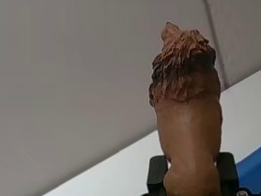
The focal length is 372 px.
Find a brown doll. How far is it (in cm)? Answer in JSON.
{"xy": [188, 124], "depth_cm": 16.7}
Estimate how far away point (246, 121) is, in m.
0.51
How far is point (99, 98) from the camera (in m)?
0.50
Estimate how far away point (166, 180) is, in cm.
16.1
